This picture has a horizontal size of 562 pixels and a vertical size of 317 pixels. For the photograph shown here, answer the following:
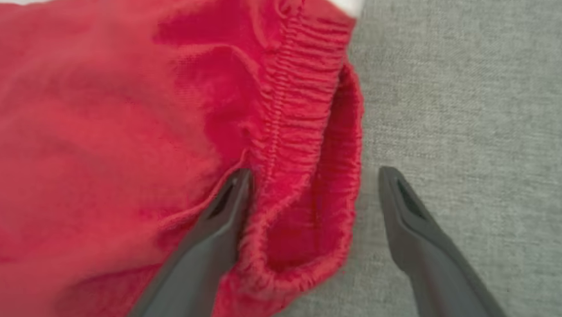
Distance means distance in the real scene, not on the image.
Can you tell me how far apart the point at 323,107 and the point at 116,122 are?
7.1 cm

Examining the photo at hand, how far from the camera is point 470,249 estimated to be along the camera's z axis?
0.10 metres

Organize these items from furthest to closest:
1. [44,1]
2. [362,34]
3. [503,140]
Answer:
[44,1], [362,34], [503,140]

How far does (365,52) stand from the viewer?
0.12m

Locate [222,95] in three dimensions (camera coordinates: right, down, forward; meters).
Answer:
(-0.019, -0.021, 0.106)

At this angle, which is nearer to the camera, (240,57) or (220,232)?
(220,232)

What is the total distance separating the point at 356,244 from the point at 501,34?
101 mm

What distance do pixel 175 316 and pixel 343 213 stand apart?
0.06 m

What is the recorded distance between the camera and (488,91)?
111mm

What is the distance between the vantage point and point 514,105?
107 millimetres

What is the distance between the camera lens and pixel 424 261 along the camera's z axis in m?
0.07

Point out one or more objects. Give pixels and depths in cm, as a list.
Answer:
- garment (51, 146): 11.6 cm

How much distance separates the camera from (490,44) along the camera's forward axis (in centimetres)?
11.7

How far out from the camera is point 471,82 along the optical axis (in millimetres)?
113

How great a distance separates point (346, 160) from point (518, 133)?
62mm

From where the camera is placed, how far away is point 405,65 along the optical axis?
0.392 ft

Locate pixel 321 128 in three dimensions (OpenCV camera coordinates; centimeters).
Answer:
(1.3, -0.9, 9.9)

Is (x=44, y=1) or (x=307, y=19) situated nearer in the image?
(x=307, y=19)
